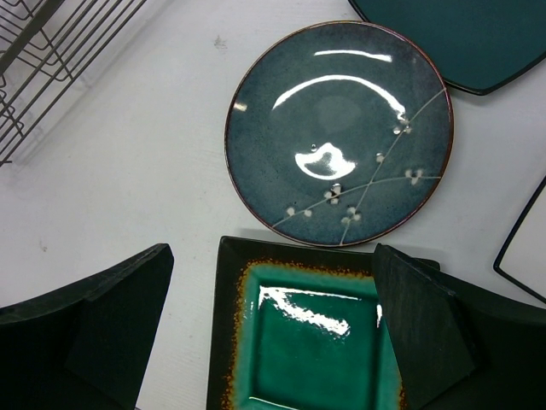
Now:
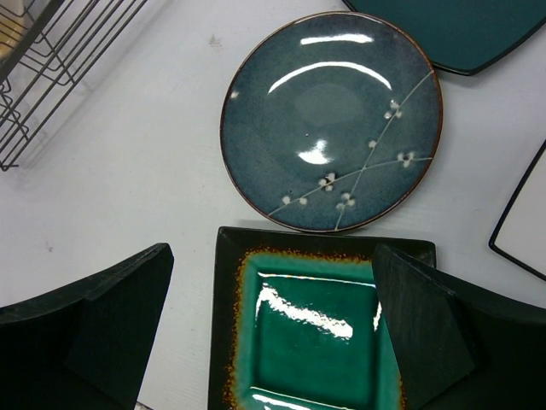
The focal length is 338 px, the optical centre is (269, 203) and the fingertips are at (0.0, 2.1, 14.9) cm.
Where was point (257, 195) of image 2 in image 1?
[261, 205]
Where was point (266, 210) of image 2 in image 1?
[270, 221]
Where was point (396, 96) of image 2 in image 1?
[406, 111]
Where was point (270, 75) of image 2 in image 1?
[277, 82]
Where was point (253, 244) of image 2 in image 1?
[256, 255]
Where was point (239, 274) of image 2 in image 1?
[240, 284]
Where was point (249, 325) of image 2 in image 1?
[249, 335]
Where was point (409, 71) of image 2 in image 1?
[421, 86]
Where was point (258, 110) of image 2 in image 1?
[263, 118]
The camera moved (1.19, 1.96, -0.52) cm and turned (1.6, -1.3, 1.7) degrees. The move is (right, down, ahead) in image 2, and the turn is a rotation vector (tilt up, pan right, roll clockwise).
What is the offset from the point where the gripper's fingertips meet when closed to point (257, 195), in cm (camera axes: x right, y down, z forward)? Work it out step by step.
In image 1: (261, 205)
Lens distortion: small
With the camera's turn undone = (261, 205) rotated by (-1.6, 1.3, -1.7) degrees = (269, 215)
Disparity in y = 215 - 195 = 20 px
Pixels from centre = 215 - 203 = 12 px
Depth = (focal length * move down - pixels from centre * move ahead) / disparity = (338 * 1.96 - 12 * (-0.52)) / 20 = (662.48 - (-6.24)) / 20 = 668.72 / 20 = 33.4 cm
Right of the camera = (x - centre x) * depth / focal length = (257 - 269) * 33.4 / 338 = -1.2 cm
Down from the camera = (y - centre y) * depth / focal length = (195 - 203) * 33.4 / 338 = -0.8 cm
From the fingertips = (right, down, depth) - fingertips = (-1.2, -0.8, 33.4) - (0.0, 2.1, 14.9) = (-1.2, -2.9, 18.5) cm
Between the fingers? no
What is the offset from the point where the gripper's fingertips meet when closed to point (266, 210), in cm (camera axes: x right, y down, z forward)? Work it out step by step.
In image 1: (270, 221)
Lens distortion: small
With the camera's turn undone = (270, 221) rotated by (-1.6, 1.3, -1.7) degrees = (278, 230)
Disparity in y = 230 - 210 = 20 px
Pixels from centre = 230 - 203 = 27 px
Depth = (focal length * move down - pixels from centre * move ahead) / disparity = (338 * 1.96 - 27 * (-0.52)) / 20 = (662.48 - (-14.04)) / 20 = 676.52 / 20 = 33.8 cm
Right of the camera = (x - centre x) * depth / focal length = (266 - 269) * 33.8 / 338 = -0.3 cm
Down from the camera = (y - centre y) * depth / focal length = (210 - 203) * 33.8 / 338 = 0.7 cm
From the fingertips = (right, down, depth) - fingertips = (-0.3, 0.7, 33.8) - (0.0, 2.1, 14.9) = (-0.3, -1.4, 18.9) cm
Between the fingers? no
